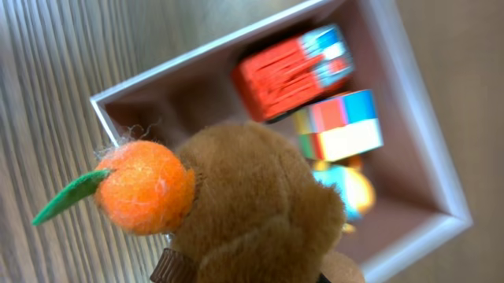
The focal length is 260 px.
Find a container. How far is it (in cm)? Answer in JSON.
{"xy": [181, 97], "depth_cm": 23.4}
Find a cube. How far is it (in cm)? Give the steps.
Pixel: (336, 123)
Edge pixels: (299, 137), (377, 118)
Size in the image = √((377 - 299)² + (137 - 118)²) = 80 px
Physical size ≈ 6.6 cm
Distance from the camera = focal length · physical size / size in the image = 260 · 6.6 / 80 = 21.4 cm
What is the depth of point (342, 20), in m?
0.20
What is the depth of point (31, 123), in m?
0.21
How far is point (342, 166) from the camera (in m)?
0.22
